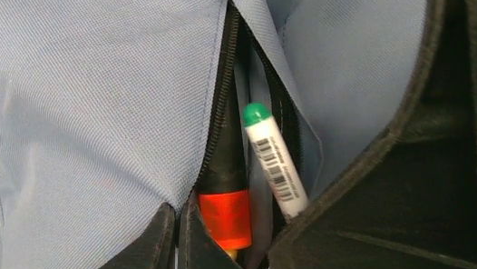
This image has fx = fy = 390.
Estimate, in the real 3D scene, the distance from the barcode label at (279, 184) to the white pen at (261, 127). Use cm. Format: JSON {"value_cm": 2.3}
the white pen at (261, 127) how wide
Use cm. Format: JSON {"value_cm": 1.1}
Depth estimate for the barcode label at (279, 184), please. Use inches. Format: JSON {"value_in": 6.1}
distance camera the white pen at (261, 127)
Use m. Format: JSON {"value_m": 0.150}
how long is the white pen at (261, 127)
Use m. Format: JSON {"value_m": 0.047}
